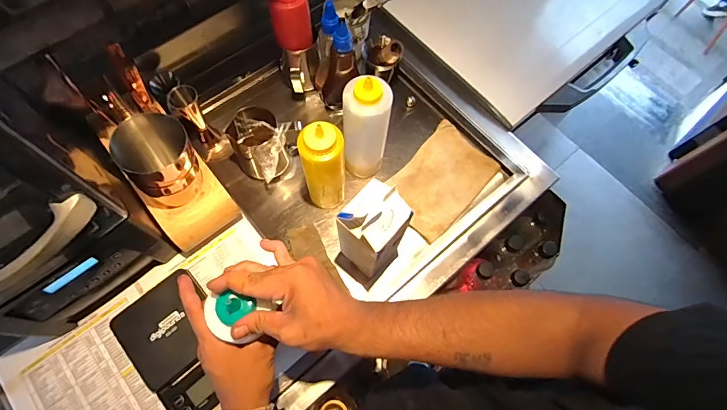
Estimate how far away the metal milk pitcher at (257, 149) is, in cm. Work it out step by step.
Edges: (224, 131), (290, 158)
True span ≈ 12.0 cm
Span in the image = √((290 - 224)² + (158 - 131)²) = 71 px
Focal length ≈ 390 px
Distance from the camera = focal length · true span / span in the image = 390 · 12.0 / 71 = 65.9 cm
